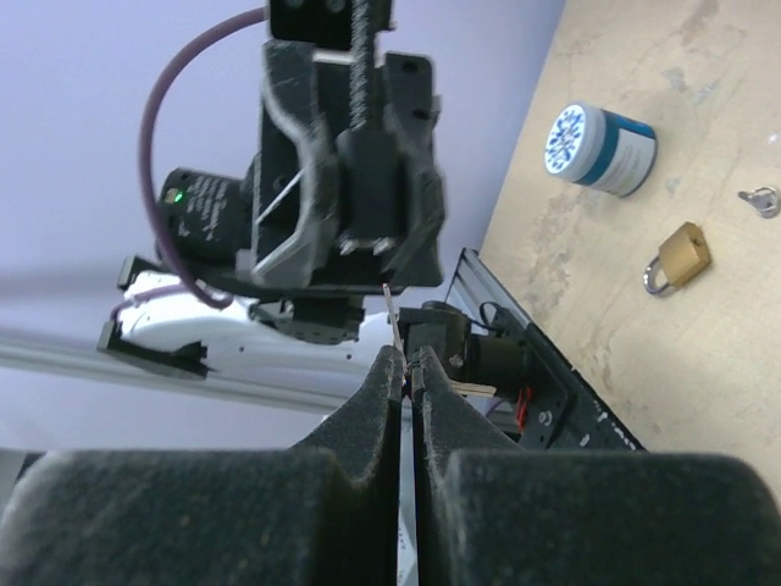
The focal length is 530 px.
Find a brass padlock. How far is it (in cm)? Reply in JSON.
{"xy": [682, 259], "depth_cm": 37.2}
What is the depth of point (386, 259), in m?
0.173
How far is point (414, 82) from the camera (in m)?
0.214
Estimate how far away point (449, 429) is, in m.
0.087
